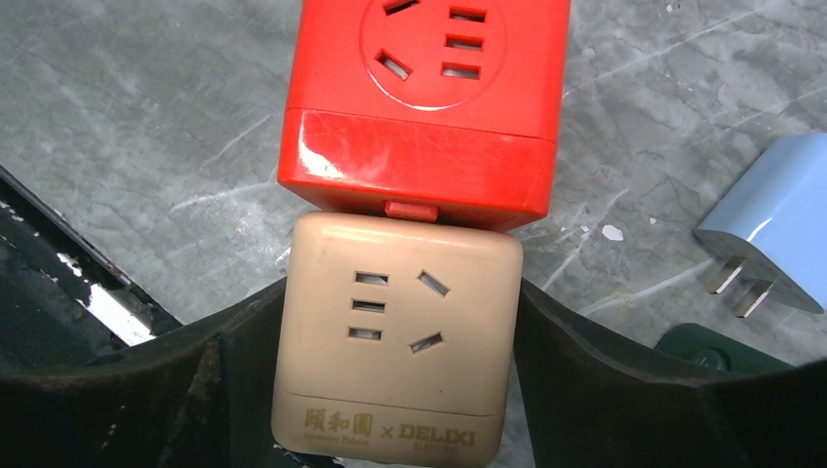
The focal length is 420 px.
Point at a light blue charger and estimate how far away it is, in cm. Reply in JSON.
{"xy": [762, 229], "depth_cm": 13.0}
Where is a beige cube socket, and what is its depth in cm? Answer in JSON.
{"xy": [394, 365], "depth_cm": 9.5}
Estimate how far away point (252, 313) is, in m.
0.10
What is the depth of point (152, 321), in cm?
15.6
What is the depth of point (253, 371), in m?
0.10
